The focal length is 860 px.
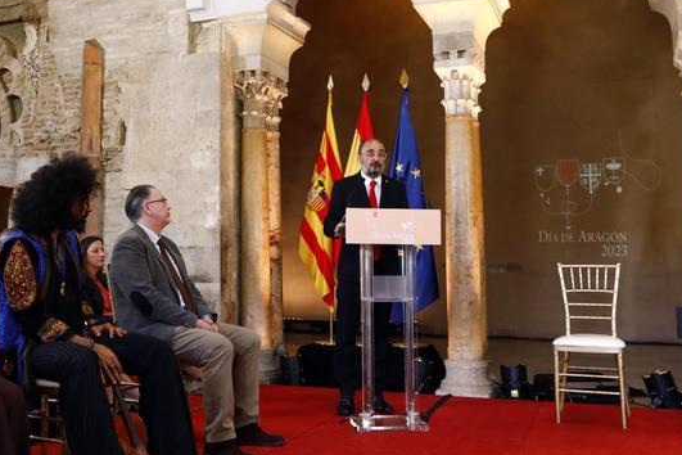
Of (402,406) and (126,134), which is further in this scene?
(126,134)

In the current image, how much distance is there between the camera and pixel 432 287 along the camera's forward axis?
19.7ft

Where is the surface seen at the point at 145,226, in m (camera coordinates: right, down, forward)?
(-0.92, -0.01, 4.01)

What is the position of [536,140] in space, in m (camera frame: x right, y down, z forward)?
(2.08, -0.95, 9.34)

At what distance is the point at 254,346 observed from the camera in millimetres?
4276

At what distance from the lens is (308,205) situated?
7059 millimetres

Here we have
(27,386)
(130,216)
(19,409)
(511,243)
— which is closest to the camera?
(19,409)

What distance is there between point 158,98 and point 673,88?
528cm

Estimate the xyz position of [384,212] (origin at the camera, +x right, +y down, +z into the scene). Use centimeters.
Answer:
(23, -9, 465)

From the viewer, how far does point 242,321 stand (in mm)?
6780

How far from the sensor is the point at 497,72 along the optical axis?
9495mm

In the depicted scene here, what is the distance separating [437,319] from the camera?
9.67 meters

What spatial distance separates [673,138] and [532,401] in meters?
4.35

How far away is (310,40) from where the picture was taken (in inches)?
401

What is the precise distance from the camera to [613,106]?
29.9 ft

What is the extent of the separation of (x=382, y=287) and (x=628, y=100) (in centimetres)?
526

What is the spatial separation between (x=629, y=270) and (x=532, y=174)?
1.37m

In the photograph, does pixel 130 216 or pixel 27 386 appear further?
pixel 130 216

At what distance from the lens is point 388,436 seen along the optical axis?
4.64 metres

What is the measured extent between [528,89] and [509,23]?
0.78 m

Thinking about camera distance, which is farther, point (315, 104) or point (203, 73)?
point (315, 104)

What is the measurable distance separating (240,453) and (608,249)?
600 cm

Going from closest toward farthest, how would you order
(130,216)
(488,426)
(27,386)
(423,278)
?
(27,386) < (130,216) < (488,426) < (423,278)
